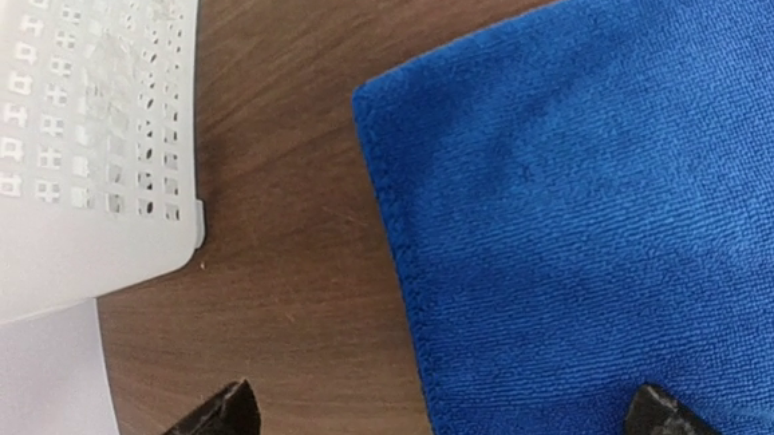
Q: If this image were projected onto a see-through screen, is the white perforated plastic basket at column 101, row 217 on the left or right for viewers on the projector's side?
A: left
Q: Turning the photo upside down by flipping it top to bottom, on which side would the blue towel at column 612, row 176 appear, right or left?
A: right
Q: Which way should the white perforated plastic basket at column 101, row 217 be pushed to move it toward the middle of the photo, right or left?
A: right
